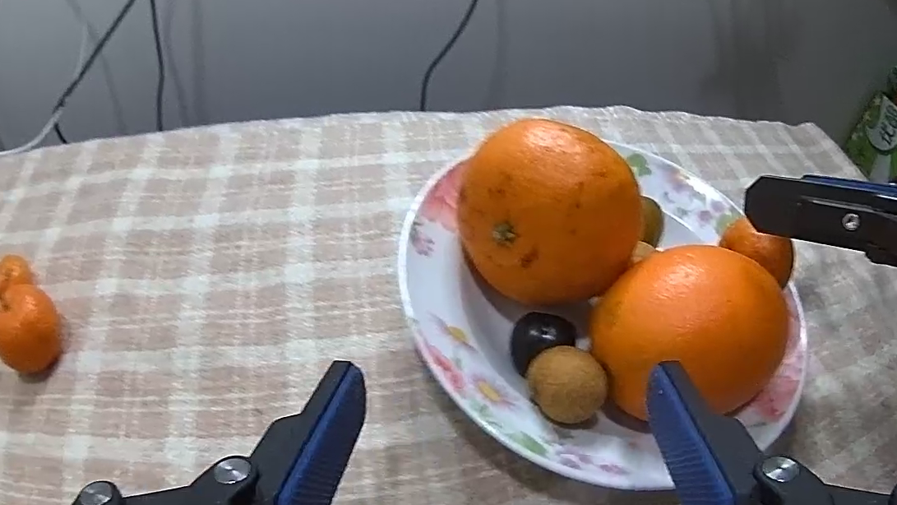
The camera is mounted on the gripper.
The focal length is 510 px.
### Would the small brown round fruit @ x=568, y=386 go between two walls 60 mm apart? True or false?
true

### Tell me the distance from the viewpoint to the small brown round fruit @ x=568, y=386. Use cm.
approx. 15 cm

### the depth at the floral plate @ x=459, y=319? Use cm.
approx. 18 cm

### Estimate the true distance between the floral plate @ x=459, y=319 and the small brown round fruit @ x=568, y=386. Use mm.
approx. 49 mm

